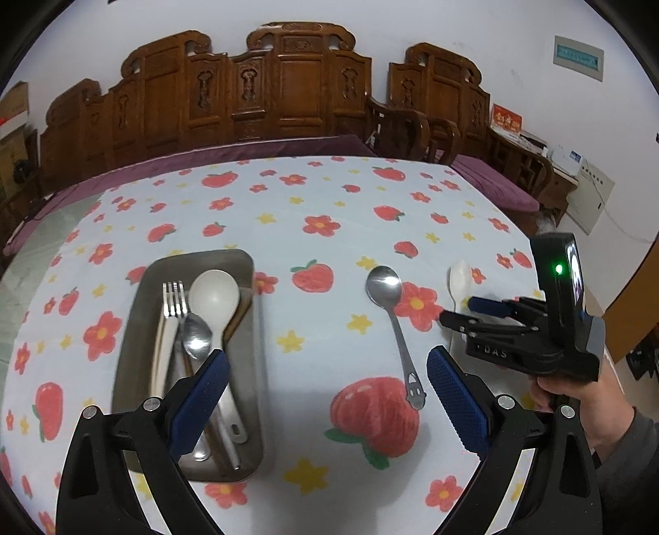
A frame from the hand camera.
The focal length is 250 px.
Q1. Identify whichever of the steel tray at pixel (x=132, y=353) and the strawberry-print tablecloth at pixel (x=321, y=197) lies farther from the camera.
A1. strawberry-print tablecloth

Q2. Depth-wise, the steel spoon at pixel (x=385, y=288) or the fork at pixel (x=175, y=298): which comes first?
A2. fork

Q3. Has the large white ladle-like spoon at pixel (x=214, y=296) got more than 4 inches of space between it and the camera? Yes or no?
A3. yes

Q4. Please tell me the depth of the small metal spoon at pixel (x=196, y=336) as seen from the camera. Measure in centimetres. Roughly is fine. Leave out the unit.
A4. 21

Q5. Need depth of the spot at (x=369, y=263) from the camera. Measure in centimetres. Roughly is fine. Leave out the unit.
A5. 32

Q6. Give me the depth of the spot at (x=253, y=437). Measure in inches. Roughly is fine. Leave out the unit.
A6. 7

